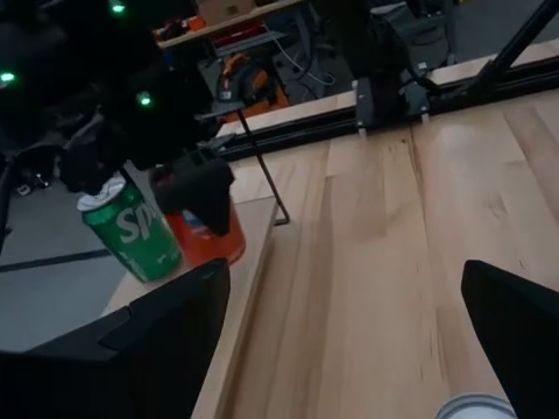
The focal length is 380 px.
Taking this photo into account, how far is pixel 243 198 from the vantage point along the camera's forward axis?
2.095 ft

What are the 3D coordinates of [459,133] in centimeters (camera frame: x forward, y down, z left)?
(55.7, -11.8, -27.8)

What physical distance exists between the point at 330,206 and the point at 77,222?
272.8 centimetres

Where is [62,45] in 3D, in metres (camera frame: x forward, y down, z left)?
(0.233, -0.096, 0.126)

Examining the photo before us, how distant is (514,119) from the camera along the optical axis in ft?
1.743

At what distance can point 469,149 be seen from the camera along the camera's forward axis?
0.518 meters

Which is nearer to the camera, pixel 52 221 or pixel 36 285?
pixel 36 285

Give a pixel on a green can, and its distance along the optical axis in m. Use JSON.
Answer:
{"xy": [132, 233], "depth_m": 0.423}

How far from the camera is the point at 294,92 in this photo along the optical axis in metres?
3.024

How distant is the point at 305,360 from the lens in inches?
14.55

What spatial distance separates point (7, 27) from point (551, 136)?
57.6 cm

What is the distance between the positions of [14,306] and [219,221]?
2.476m

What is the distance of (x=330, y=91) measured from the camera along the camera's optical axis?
9.504ft

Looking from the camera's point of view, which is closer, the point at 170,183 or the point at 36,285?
the point at 170,183

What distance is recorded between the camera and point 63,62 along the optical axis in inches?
9.24

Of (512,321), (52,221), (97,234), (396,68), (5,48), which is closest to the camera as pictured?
(512,321)

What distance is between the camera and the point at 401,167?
547mm

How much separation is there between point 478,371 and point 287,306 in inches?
8.10
